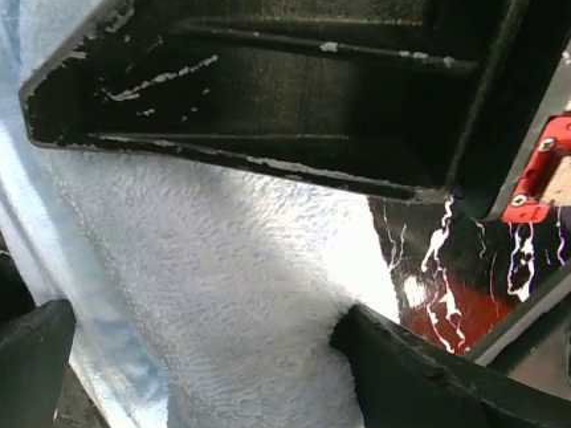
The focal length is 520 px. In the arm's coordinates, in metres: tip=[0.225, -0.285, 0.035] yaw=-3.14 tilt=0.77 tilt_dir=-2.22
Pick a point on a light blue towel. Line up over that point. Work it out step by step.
Light blue towel: at (208, 278)
Where the gripper would land: (206, 320)
Offset right in the image ≈ -0.013 m
Offset up in the image ≈ 0.021 m
Image right, in the arm's axes = (cos(yaw), sin(yaw)) = (cos(-3.14), sin(-3.14)) = (-1.000, -0.002)
Image up, in the arm's axes = (-sin(yaw), cos(yaw)) = (0.002, -1.000)
Move = offset right × image right + offset up × image up = -0.013 × (-1.000, -0.002) + 0.021 × (0.002, -1.000) = (0.013, -0.021) m
New position = tip + move = (0.225, -0.285) + (0.013, -0.021) = (0.238, -0.306) m
Length of the move = √(0.013² + (-0.021)²) = 0.025 m
Lined up to begin with (within 0.02 m)? 0.025 ≥ 0.02, so no
